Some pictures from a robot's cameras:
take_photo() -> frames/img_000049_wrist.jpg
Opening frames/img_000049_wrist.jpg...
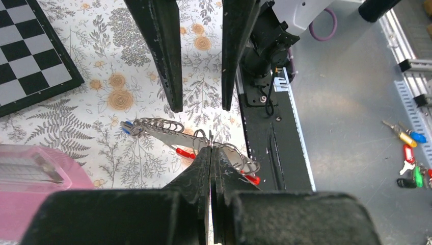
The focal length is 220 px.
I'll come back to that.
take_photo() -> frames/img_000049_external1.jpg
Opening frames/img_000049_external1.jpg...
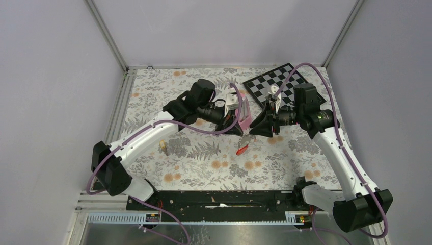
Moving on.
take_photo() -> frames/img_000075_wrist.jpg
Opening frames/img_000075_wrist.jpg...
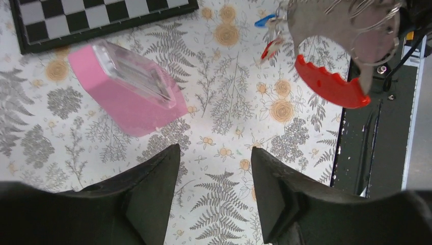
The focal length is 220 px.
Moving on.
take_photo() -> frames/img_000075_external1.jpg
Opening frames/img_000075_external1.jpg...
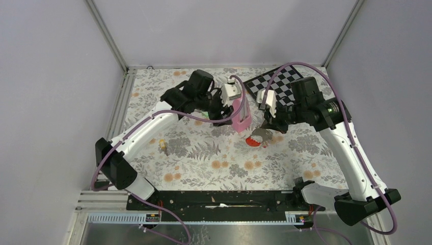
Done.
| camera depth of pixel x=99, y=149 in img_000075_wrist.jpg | 15 in |
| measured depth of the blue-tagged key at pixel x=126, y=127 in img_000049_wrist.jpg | 15 in |
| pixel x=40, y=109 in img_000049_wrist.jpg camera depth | 15 in |
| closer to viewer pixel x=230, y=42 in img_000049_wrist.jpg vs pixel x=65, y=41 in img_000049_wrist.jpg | pixel x=230, y=42 in img_000049_wrist.jpg |
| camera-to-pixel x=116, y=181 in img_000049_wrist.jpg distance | 14 in |
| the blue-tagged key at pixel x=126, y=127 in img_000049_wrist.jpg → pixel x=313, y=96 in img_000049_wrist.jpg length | 16 in |
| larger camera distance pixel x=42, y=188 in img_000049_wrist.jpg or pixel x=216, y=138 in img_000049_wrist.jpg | pixel x=216, y=138 in img_000049_wrist.jpg |
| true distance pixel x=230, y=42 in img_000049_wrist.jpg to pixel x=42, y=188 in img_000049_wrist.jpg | 11 in |
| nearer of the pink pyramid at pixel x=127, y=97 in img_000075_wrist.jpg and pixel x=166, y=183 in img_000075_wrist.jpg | pixel x=166, y=183 in img_000075_wrist.jpg |
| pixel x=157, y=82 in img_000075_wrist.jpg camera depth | 12 in |
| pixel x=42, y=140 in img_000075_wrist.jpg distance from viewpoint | 15 in |
